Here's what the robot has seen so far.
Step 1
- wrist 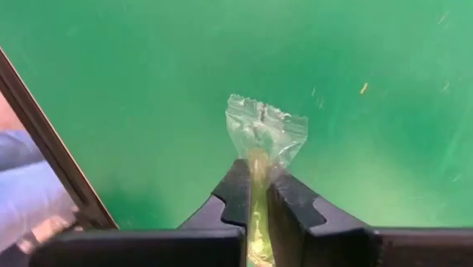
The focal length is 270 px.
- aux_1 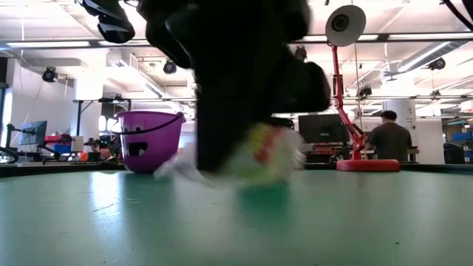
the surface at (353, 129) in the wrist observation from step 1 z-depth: 11.6 cm
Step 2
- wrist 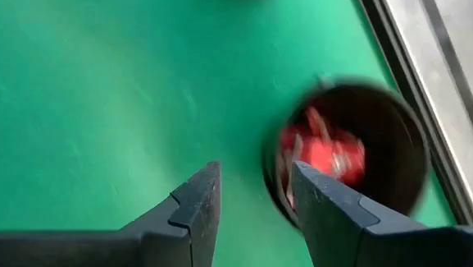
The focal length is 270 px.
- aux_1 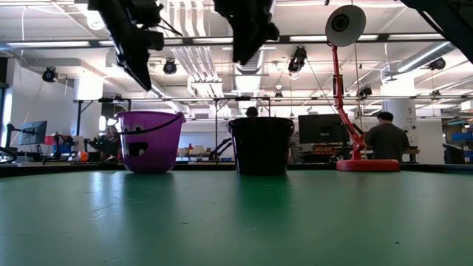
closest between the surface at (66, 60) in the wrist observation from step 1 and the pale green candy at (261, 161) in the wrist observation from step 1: The pale green candy at (261, 161) in the wrist observation from step 1
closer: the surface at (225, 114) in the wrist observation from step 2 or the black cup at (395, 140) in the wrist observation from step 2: The black cup at (395, 140) in the wrist observation from step 2
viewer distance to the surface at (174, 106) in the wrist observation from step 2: 32.0 cm
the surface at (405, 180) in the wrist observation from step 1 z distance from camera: 11.6 cm
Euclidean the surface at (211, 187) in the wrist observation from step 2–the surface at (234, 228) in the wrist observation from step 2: 26.2 cm
